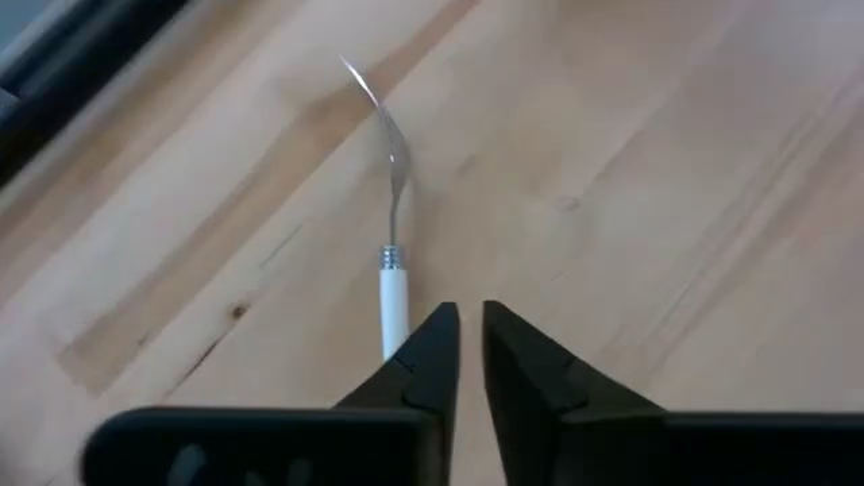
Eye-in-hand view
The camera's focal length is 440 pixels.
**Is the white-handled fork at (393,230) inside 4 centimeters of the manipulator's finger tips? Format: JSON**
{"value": false}

